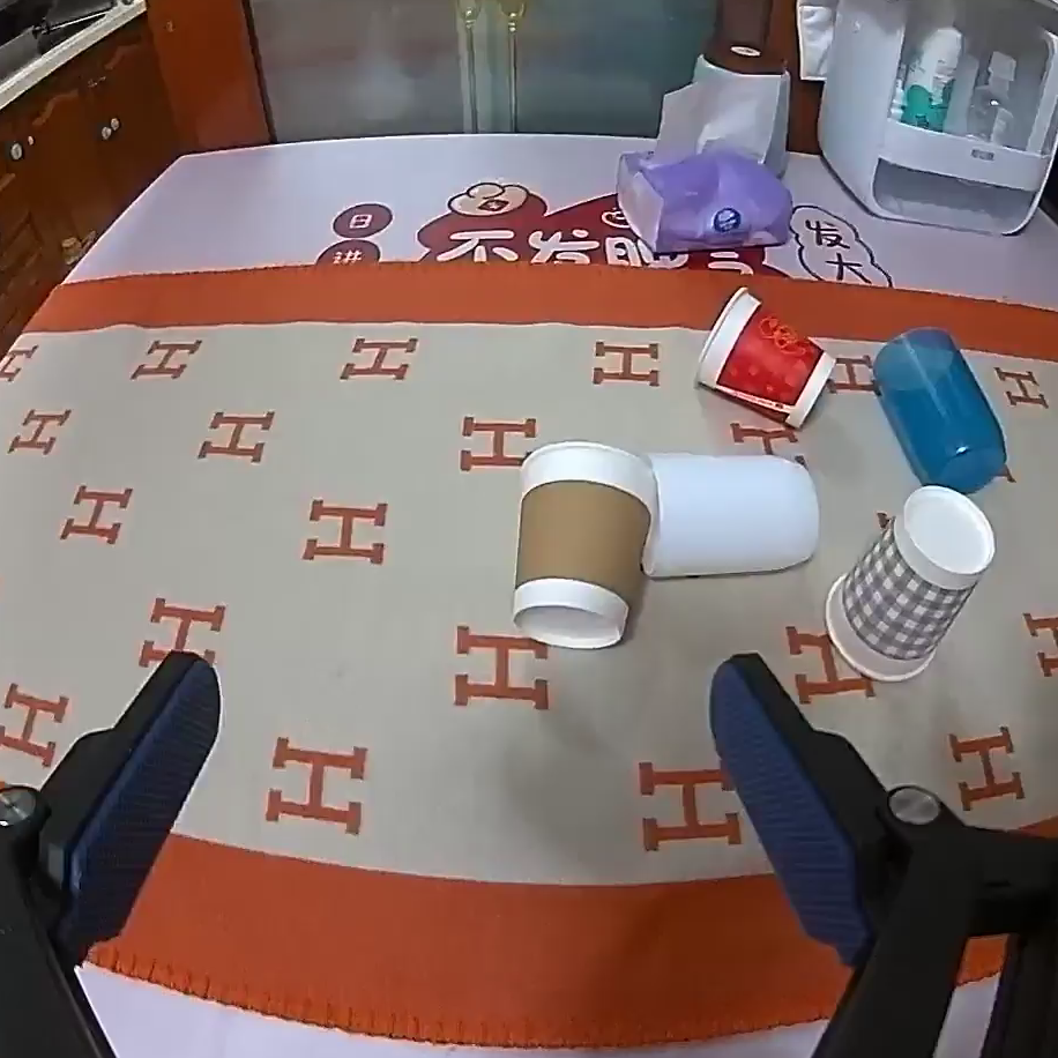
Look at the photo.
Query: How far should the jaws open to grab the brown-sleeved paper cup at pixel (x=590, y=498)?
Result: Approx. 0.060 m
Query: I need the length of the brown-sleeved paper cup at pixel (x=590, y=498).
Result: Approx. 0.106 m
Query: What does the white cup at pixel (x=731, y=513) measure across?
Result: Approx. 0.061 m
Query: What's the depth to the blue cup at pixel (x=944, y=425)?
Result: Approx. 0.382 m
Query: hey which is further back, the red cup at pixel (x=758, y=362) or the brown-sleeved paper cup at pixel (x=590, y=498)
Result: The red cup
